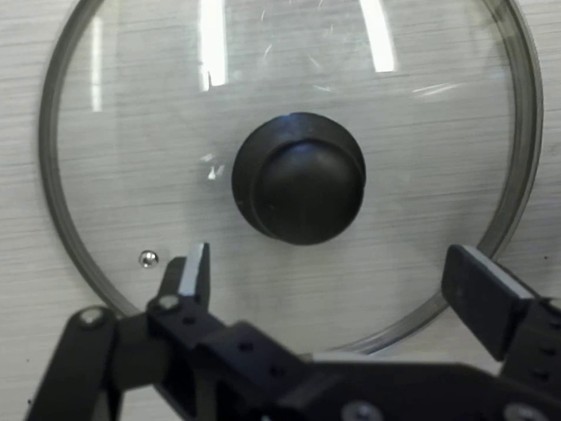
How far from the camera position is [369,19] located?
0.207 meters

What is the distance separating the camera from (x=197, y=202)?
0.745 feet

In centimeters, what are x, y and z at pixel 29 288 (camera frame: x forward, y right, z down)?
(23.3, -14.3, 4.4)

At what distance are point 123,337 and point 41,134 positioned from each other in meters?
0.149

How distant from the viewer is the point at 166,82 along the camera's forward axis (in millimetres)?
206

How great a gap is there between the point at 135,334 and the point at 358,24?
172 mm

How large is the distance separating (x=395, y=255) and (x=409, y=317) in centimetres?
4.3

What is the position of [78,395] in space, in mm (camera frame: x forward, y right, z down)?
(80, -39, 36)

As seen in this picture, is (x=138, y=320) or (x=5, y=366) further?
(x=5, y=366)

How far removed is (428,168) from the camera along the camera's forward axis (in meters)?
0.234

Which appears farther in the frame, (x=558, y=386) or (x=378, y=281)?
(x=378, y=281)

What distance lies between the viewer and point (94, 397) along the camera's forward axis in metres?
0.080

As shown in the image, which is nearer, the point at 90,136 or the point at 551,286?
the point at 90,136

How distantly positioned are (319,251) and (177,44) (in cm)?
13.1

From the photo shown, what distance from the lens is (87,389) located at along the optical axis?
0.269ft

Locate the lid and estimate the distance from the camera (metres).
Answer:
(151, 147), 0.215 metres

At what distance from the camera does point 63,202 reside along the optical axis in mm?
219

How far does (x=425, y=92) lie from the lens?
0.221m
